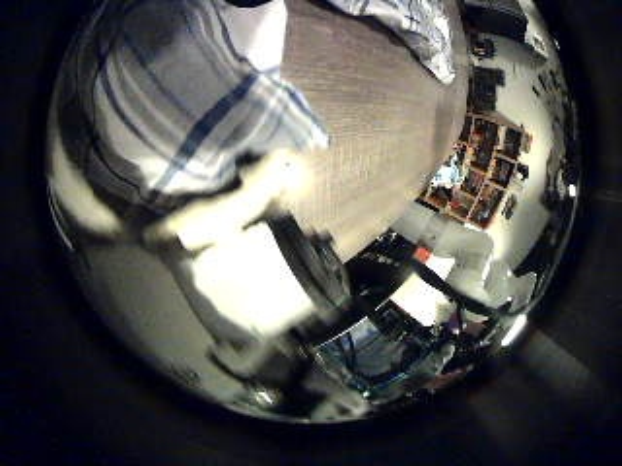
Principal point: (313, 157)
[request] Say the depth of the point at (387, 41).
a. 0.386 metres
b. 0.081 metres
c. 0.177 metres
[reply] b. 0.081 metres
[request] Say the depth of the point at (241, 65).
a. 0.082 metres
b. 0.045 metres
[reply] b. 0.045 metres
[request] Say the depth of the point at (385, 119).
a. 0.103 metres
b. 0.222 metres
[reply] a. 0.103 metres
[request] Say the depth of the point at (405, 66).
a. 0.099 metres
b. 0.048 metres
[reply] a. 0.099 metres
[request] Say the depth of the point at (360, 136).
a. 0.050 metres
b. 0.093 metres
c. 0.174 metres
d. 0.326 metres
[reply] b. 0.093 metres
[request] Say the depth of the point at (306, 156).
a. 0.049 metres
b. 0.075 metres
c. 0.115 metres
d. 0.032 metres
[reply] b. 0.075 metres
